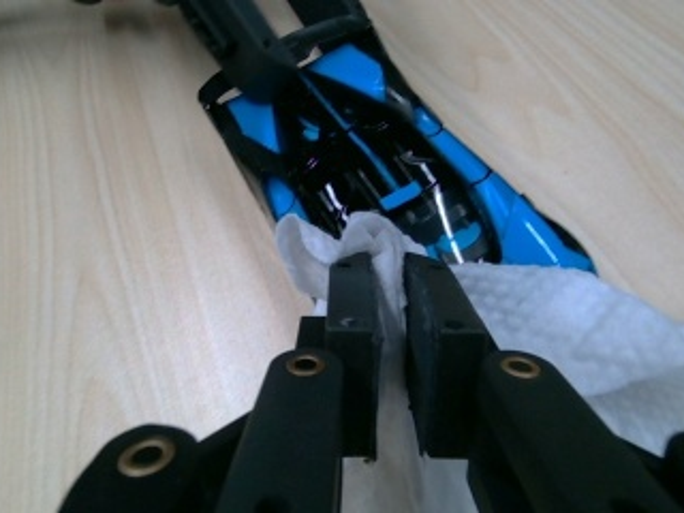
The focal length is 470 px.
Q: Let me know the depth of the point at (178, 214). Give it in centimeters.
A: That's 17.4 cm.
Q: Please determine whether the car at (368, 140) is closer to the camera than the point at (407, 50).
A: Yep.
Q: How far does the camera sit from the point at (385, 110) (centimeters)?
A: 14.8 cm from the camera.
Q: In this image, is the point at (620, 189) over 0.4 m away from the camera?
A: Nope.
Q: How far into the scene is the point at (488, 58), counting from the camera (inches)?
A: I'd estimate 7.8 in.
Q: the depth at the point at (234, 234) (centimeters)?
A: Estimated at 16.6 cm.
